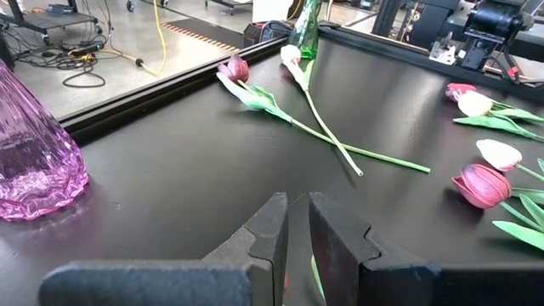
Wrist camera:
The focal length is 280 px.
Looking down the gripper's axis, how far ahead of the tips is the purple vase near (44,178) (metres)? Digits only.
0.077

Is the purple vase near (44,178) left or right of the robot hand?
left

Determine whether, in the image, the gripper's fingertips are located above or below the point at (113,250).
above

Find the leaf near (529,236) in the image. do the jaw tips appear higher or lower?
higher

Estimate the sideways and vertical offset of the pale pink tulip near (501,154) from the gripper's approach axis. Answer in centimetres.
right 26.3, down 5.5

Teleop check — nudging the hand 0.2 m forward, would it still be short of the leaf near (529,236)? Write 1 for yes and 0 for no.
0

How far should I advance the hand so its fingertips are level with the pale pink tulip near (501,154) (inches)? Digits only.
8.4

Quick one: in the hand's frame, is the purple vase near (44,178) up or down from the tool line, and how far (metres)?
down 0.025

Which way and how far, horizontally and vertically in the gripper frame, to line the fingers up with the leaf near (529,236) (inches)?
right 8.5, down 3.7

